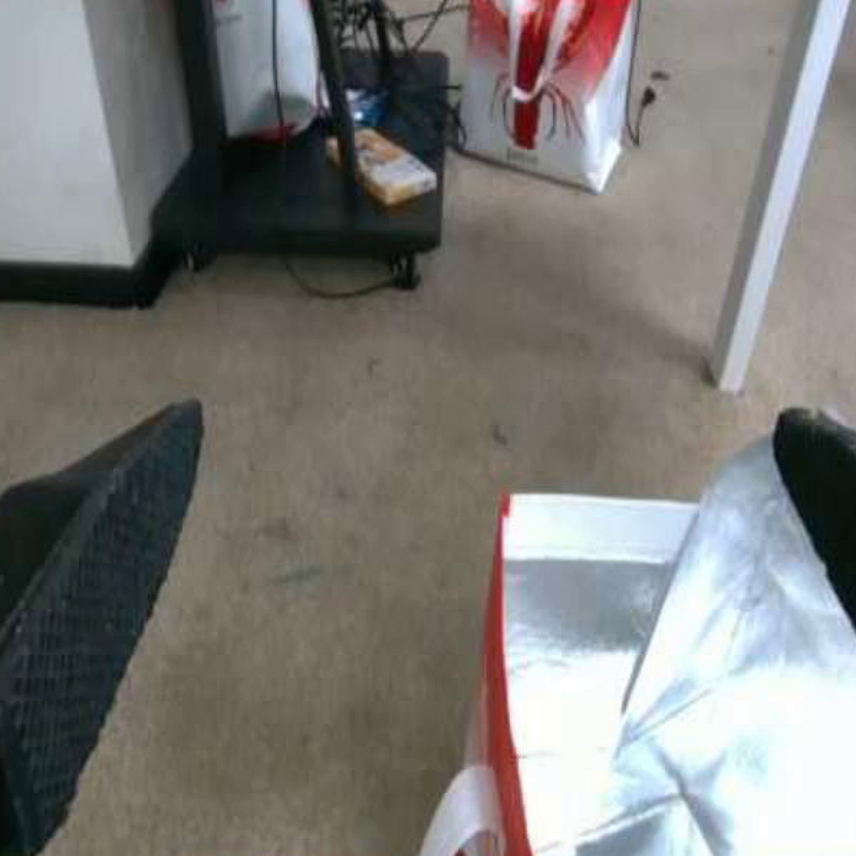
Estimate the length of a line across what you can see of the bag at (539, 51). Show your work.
Actual span ≈ 28.2 cm
Opposite edges: (469, 44), (629, 61)
Apparent span = √((629 - 469)² + (61 - 44)²) = 161 px
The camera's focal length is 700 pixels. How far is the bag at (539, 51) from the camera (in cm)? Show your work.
Distance from the camera = focal length · actual span / apparent span = 700 · 28.2 / 161 = 122.6 cm
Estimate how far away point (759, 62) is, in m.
1.845
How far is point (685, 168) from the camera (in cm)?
136.0
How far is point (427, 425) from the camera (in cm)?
83.3
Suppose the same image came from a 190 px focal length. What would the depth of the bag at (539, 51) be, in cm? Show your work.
Distance from the camera = focal length · actual span / apparent span = 190 · 28.2 / 161 = 33.3 cm
